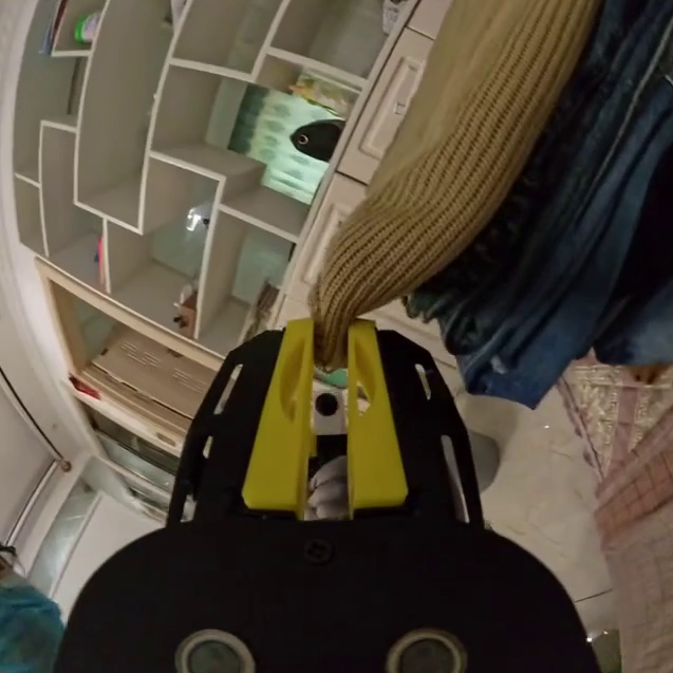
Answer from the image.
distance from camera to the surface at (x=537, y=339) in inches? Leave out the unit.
7.8
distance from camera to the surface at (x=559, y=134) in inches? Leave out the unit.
4.7
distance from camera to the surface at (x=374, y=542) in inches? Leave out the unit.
1.9
